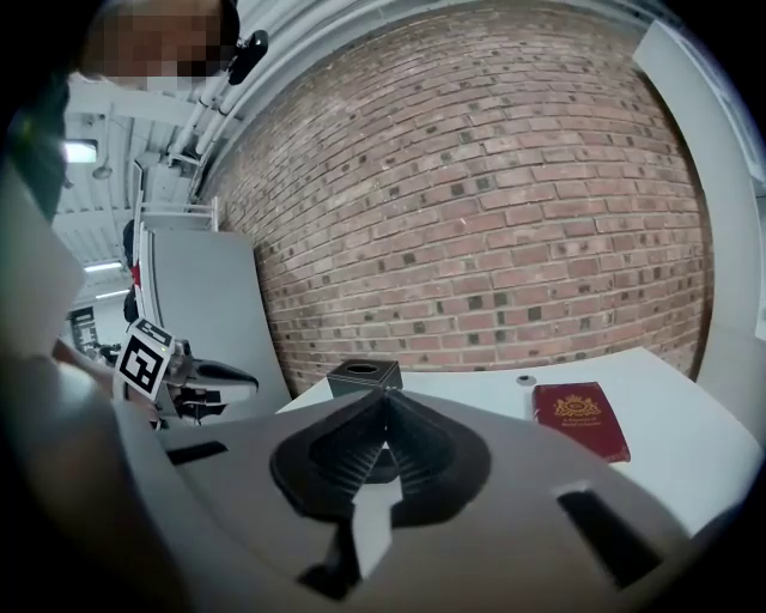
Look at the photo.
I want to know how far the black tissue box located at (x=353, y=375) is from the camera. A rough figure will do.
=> 510 millimeters.
